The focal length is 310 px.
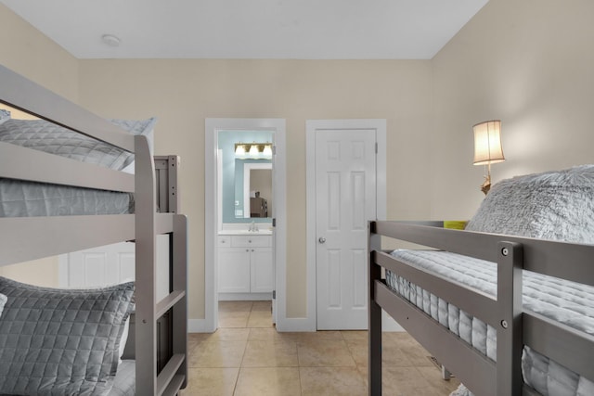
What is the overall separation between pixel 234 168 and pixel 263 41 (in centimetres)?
208

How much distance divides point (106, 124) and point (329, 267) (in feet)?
8.07

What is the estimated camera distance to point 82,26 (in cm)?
251

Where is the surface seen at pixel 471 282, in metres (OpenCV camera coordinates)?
(0.54, 0.26, 0.96)

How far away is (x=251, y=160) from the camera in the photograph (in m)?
4.51

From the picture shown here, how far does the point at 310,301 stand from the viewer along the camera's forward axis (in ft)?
10.0

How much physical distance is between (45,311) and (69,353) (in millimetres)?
235

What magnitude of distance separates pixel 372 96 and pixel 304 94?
0.68 metres

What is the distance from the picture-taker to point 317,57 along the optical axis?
9.96 ft

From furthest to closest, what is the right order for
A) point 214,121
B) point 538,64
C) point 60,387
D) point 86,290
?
point 214,121
point 538,64
point 86,290
point 60,387

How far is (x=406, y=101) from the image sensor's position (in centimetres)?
312

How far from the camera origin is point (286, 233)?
3074 mm

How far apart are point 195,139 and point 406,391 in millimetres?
2718

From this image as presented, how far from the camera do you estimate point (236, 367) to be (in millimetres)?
2336

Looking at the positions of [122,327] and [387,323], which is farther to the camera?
[387,323]

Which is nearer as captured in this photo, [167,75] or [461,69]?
[461,69]

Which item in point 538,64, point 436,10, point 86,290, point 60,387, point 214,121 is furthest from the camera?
point 214,121

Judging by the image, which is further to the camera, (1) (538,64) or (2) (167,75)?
(2) (167,75)

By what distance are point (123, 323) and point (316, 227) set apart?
2012 millimetres

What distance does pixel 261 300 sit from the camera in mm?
4062

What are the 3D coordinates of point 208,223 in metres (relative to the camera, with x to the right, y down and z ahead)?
(-0.86, 0.25, 3.03)

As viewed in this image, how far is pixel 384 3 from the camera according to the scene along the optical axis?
7.45 feet

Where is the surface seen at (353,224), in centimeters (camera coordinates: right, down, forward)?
(56, 27, 312)
